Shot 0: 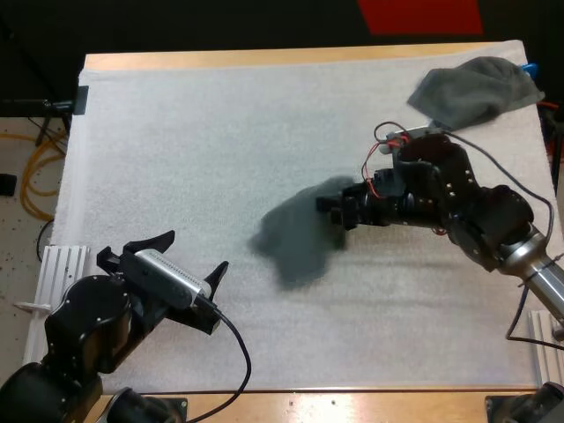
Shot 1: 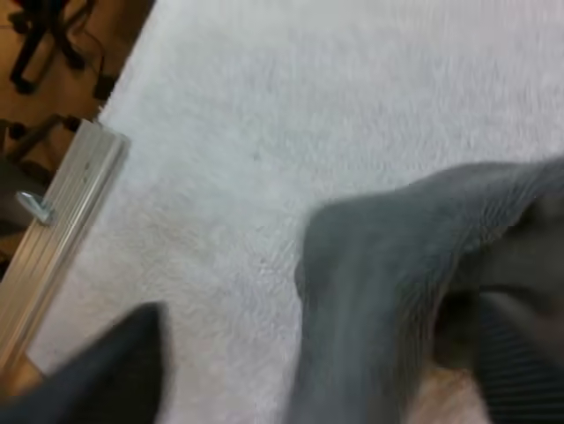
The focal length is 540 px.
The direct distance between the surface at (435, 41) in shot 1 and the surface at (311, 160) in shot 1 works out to 13.2 cm.
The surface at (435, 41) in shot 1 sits 41.4 cm from the camera.
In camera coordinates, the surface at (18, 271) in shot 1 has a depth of 60.3 cm.
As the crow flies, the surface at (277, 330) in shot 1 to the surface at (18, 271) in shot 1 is 34.6 cm.
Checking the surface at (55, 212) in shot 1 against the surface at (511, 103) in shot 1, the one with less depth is the surface at (511, 103) in shot 1.
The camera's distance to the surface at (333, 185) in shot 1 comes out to 42.8 cm.
